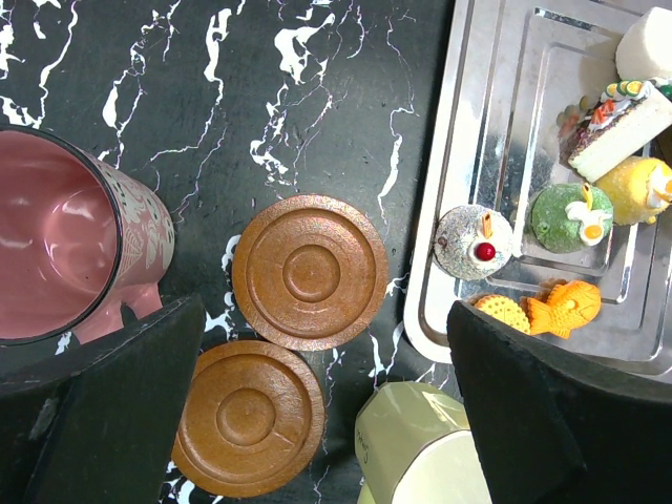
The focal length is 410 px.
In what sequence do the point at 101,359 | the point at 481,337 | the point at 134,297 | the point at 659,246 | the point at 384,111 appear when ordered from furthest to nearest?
the point at 659,246 > the point at 384,111 > the point at 134,297 > the point at 481,337 > the point at 101,359

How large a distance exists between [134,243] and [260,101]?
0.154 meters

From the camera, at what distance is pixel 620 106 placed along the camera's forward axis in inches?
11.84

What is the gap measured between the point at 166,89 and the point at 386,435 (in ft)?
0.856

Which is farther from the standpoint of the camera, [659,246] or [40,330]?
[659,246]

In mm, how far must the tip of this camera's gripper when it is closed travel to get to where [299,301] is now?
140

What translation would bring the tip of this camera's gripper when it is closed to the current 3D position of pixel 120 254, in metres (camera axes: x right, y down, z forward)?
(-0.082, -0.019, 0.015)

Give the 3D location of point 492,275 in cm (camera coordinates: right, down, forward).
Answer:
(12.8, 1.6, 32.0)

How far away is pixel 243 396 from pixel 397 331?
0.395ft

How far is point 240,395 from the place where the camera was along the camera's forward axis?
0.931 ft

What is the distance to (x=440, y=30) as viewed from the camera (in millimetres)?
310

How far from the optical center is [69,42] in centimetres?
26.7

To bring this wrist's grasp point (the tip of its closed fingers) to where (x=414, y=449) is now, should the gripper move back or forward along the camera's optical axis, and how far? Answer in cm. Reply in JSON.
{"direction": "forward", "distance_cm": 4.9}

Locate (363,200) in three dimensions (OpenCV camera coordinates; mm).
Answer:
(26, -40, 302)

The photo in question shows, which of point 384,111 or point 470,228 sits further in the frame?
point 384,111

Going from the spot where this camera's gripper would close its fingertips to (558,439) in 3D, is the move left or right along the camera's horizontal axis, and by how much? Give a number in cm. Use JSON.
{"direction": "right", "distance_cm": 4.6}

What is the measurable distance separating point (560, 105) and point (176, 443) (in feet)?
1.254

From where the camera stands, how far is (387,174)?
0.305 m

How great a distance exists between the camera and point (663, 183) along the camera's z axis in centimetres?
30.7

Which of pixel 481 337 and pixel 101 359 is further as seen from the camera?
pixel 481 337

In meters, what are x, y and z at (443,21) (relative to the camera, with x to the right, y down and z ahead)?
(0.088, -0.178, 0.310)

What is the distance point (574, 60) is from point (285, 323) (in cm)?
31.1

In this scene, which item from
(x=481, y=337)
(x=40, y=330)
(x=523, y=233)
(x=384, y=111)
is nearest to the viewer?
(x=481, y=337)

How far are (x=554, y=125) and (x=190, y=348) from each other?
1.071 ft

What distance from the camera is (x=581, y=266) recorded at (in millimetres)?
334

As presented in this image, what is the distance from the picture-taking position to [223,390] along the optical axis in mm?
279

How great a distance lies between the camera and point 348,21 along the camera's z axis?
0.298 meters
